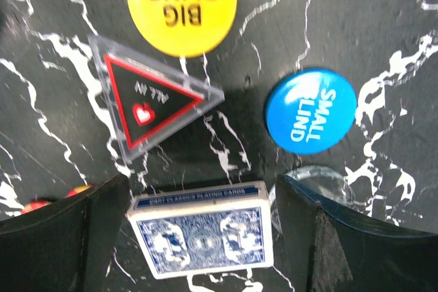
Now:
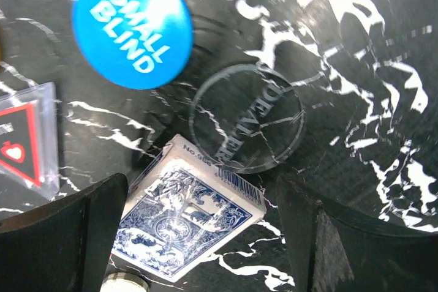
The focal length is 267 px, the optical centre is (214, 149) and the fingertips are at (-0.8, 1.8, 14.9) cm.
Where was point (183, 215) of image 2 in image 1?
[223, 238]
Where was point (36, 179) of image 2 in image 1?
[134, 143]
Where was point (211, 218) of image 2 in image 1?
[238, 250]
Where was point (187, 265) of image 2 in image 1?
[182, 271]
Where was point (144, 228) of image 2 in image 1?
[185, 231]
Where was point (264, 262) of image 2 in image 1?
[218, 290]
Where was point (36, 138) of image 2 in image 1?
[174, 119]
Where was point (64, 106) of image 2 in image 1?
[212, 111]
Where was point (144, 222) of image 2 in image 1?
[191, 227]
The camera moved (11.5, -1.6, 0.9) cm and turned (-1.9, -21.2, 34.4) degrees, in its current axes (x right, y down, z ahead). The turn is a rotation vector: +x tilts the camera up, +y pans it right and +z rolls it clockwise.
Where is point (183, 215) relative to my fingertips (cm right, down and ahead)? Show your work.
In image 1: (223, 238)
Lens distortion: small
Corrected for the turn = (223, 238) rotated by (1.9, 21.2, -34.4) degrees = (375, 185)
Parallax in x = 375 − 183 = 192 px
Pixels from centre = 375 − 214 = 161 px
Depth = (focal length × move right − pixels from centre × move ahead) / parallax = (267 × 11.5 − 161 × 0.9) / 192 = (3070.5 − 144.9) / 192 = 2925.6 / 192 = 15.2 cm
Right of the camera = (x − centre x) × depth / focal length = (183 − 214) × 15.2 / 267 = -1.8 cm
Down from the camera = (y − centre y) × depth / focal length = (215 − 149) × 15.2 / 267 = 3.8 cm
Offset = (right, down, depth) − fingertips = (-1.8, 3.8, 15.2) − (-0.8, 1.8, 14.9) = (-1.0, 2.0, 0.3) cm
Between the fingers? maybe
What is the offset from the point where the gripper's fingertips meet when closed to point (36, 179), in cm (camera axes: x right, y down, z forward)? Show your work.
In image 1: (134, 143)
Lens distortion: small
Corrected for the turn = (134, 143) rotated by (1.9, 21.2, -34.4) degrees = (237, 151)
Parallax in x = 237 − 36 = 201 px
Pixels from centre = 237 − 214 = 23 px
Depth = (focal length × move right − pixels from centre × move ahead) / parallax = (267 × 11.5 − 23 × 0.9) / 201 = (3070.5 − 20.7) / 201 = 3049.8 / 201 = 15.2 cm
Right of the camera ≈ -10.3 cm
Down from the camera ≈ 1.8 cm
Offset = (right, down, depth) − fingertips = (-10.3, 1.8, 15.2) − (-0.8, 1.8, 14.9) = (-9.5, 0.0, 0.3) cm
Between the fingers? no
